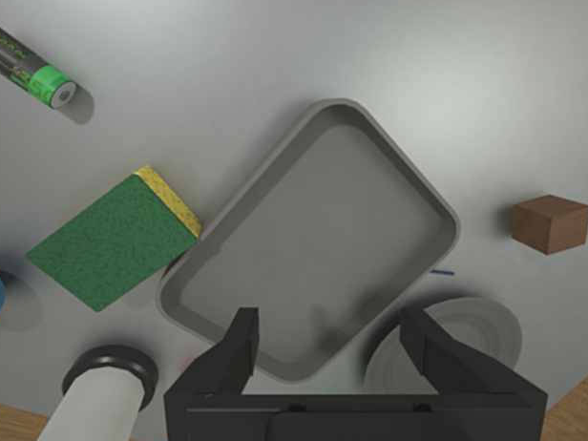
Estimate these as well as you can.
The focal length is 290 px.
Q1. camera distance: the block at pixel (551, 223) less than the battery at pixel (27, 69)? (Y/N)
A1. N

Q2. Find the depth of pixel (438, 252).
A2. 30.5 centimeters

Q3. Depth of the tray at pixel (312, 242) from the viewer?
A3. 29.9 centimeters

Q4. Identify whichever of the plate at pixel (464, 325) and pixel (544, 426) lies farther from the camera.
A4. Pixel (544, 426)

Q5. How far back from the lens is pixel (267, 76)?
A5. 24.1 centimeters

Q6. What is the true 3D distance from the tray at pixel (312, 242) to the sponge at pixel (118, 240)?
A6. 17.3 centimeters

